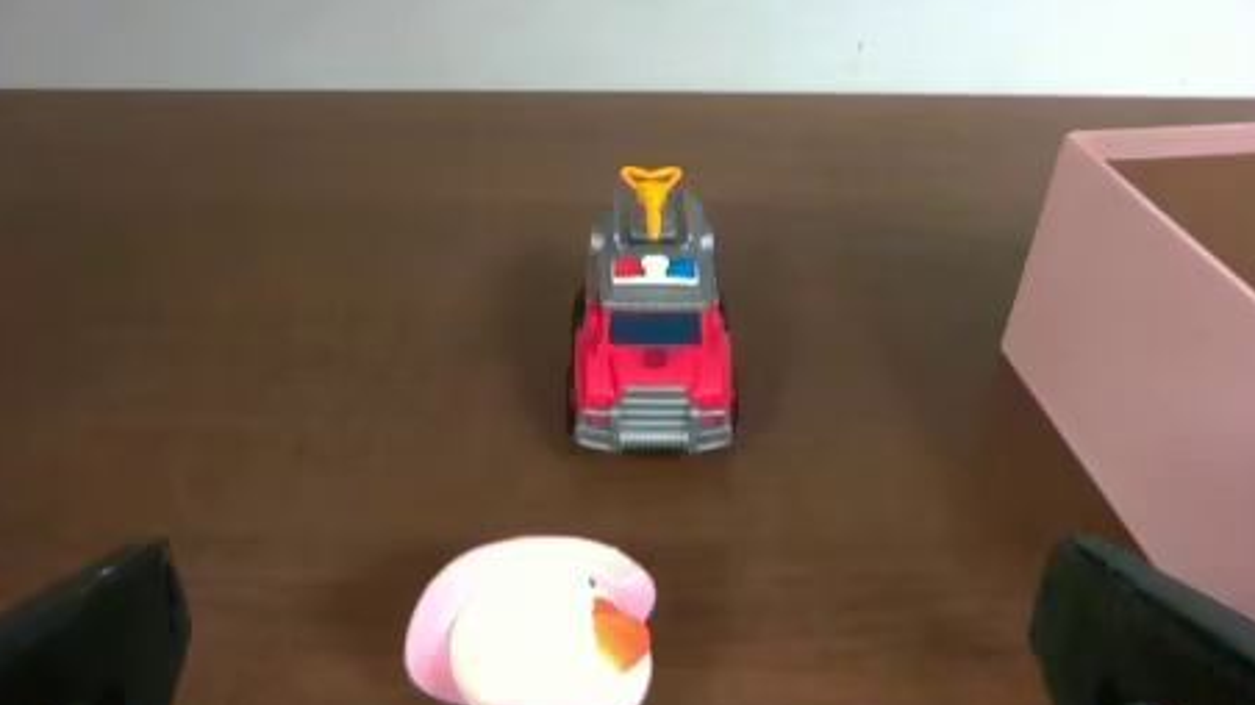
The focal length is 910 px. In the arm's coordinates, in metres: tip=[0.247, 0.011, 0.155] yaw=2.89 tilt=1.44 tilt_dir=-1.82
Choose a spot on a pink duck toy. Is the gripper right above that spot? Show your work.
Pink duck toy: at (531, 636)
Spot straight below the gripper: below the picture
Gap right in the picture ≈ -0.021 m
Gap up in the picture ≈ 0.078 m
Picture right, in the arm's axes = (cos(yaw), sin(yaw)) = (cos(2.89), sin(2.89)) = (-0.969, 0.249)
Picture up, in the arm's axes = (-sin(yaw), cos(yaw)) = (-0.249, -0.969)
Move = gap right × picture right + gap up × picture up = -0.021 × (-0.969, 0.249) + 0.078 × (-0.249, -0.969) = (0.001, -0.081) m
Goal = tip + move = (0.247, 0.011) + (0.001, -0.081) = (0.248, -0.070) m
Distance to move = √(0.001² + (-0.081)²) = 0.081 m
Lined up (within 0.02 m)? 0.081 ≥ 0.02, so no
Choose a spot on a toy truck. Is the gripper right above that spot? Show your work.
Toy truck: at (653, 376)
Spot straight below the gripper: below the picture
Gap right in the picture ≈ 0.014 m
Gap up in the picture ≈ 0.188 m
Picture right, in the arm's axes = (cos(yaw), sin(yaw)) = (cos(2.89), sin(2.89)) = (-0.969, 0.249)
Picture up, in the arm's axes = (-sin(yaw), cos(yaw)) = (-0.249, -0.969)
Move = gap right × picture right + gap up × picture up = 0.014 × (-0.969, 0.249) + 0.188 × (-0.249, -0.969) = (-0.060, -0.179) m
Goal = tip + move = (0.247, 0.011) + (-0.060, -0.179) = (0.187, -0.168) m
Distance to move = √((-0.060)² + (-0.179)²) = 0.189 m
Lined up (within 0.02 m)? 0.189 ≥ 0.02, so no
